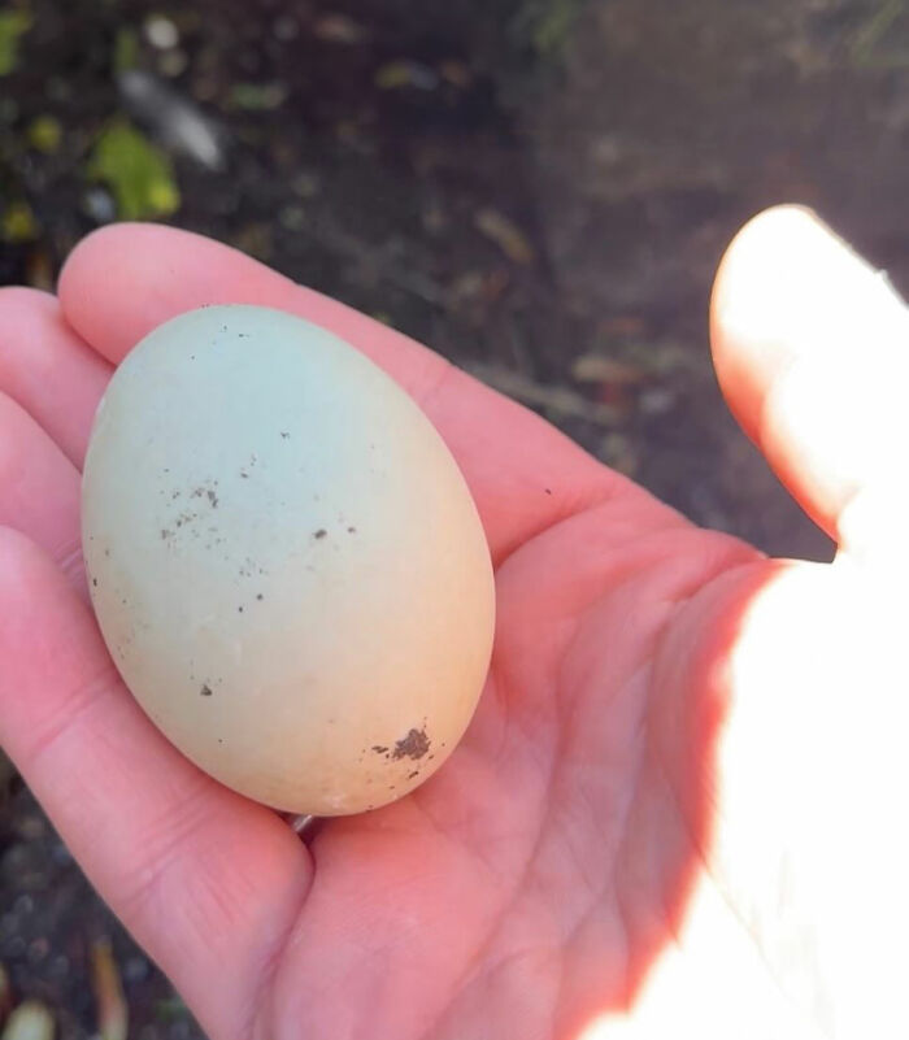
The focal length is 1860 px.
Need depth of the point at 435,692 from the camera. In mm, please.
220 millimeters
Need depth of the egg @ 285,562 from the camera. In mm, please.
212 millimeters
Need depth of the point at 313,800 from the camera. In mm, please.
221 millimeters
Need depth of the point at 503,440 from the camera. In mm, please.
266 millimeters
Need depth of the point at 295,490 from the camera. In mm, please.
214 millimeters
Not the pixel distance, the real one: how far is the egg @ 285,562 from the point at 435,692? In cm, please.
2.4 centimeters
